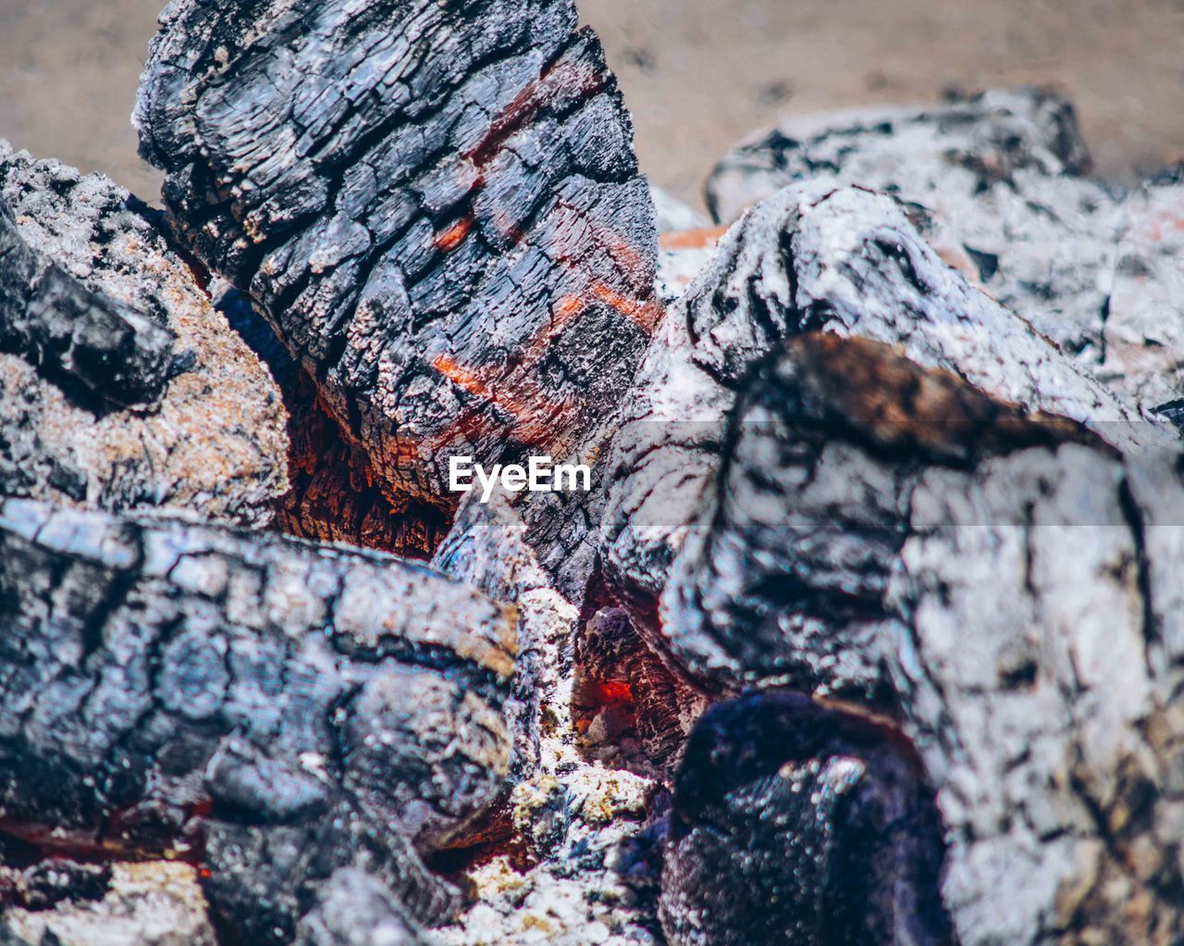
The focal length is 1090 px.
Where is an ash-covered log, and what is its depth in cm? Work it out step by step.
Position in the image: (799, 295)
Endpoints: (614, 442), (984, 295)
Apparent size = sqrt((984 - 614)^2 + (442 - 295)^2) = 398 px
Actual size ≈ 9.0 cm
Depth = focal length * actual size / apparent size = 1090 * 9.0 / 398 = 24.6 cm
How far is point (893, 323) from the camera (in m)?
0.237
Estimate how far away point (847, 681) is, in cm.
20.4
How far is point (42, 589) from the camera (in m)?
0.210
